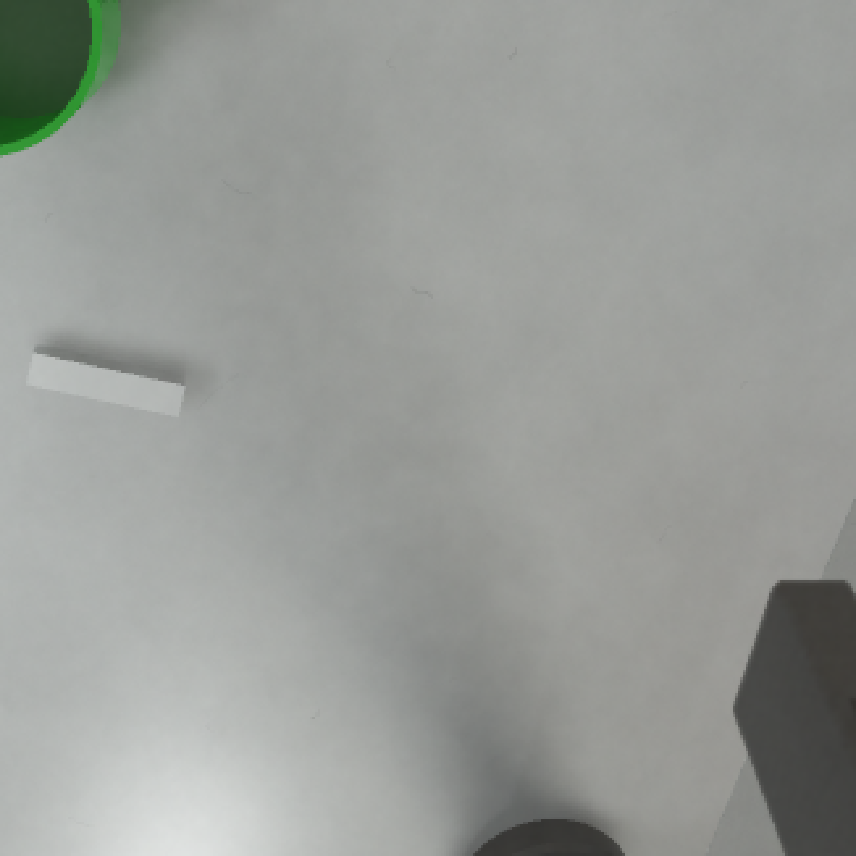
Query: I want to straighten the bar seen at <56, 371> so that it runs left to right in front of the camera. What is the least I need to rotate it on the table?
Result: 16°
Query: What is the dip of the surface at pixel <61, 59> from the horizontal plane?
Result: 0°
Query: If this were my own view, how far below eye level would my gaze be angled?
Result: 68°
